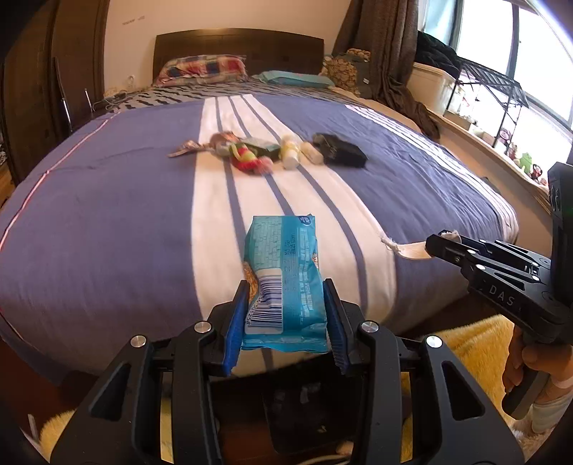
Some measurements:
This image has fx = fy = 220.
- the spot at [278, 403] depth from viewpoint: 17 inches
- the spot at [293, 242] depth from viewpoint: 5 inches
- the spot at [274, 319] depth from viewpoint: 4 inches
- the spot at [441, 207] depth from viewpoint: 12 inches
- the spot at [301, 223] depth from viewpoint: 5 inches
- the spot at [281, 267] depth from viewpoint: 4 inches
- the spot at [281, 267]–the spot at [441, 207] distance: 13 inches
